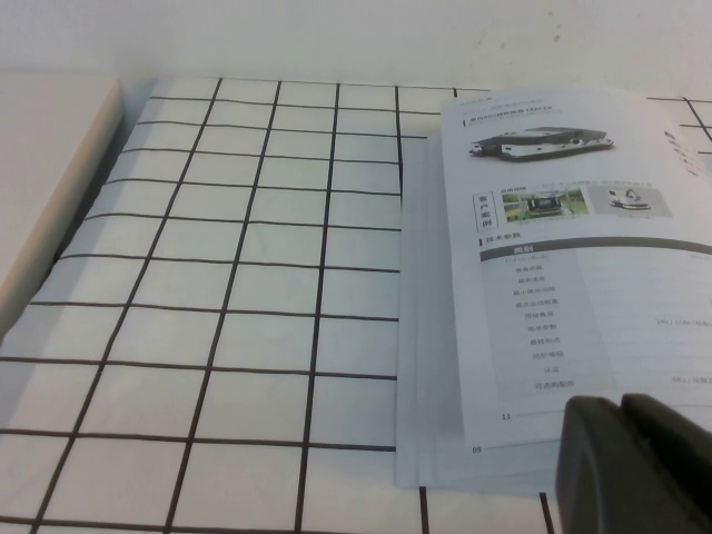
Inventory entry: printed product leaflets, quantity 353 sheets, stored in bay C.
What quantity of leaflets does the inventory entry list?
The entry lists 353 sheets.
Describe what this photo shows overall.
A white surface with a grid of black lines fills most of the view, with a pale raised block along the left edge. Printed sheets with small pictures and a table of text lie on the right side. Part of a dark gripper shows in the lower right corner.
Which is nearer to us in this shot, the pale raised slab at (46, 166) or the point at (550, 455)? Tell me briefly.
The point at (550, 455) is closest.
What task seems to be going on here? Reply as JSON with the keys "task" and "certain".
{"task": "possibly handling or approaching the printed sheets with the gripper", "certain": false}
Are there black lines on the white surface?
Yes, in a grid.
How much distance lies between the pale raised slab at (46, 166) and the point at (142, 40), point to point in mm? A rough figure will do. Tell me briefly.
About 145 millimeters.
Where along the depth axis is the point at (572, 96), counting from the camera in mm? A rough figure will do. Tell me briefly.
Close to 436 millimeters.
